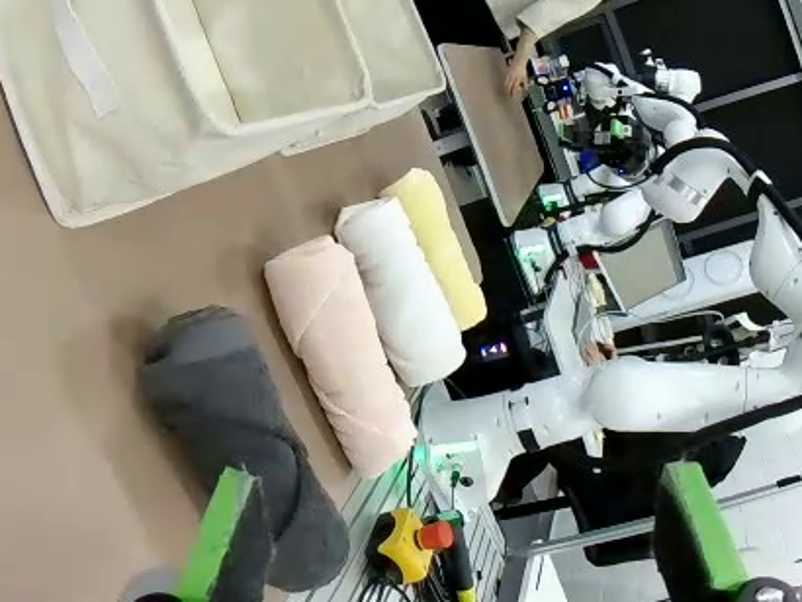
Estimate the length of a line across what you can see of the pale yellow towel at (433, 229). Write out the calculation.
Physical size ≈ 20.8 cm
Endpoints: (403, 179), (484, 315)
Apparent size = sqrt((484 - 403)^2 + (315 - 179)^2) = 158 px
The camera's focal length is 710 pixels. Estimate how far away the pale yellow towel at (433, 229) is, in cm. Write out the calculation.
Distance = focal length * physical size / apparent size = 710 * 20.8 / 158 = 93.5 cm
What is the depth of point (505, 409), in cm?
112.4
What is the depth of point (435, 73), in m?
0.89
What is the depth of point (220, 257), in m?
0.56
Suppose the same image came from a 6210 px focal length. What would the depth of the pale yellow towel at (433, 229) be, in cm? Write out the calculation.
Distance = focal length * physical size / apparent size = 6210 * 20.8 / 158 = 817.5 cm
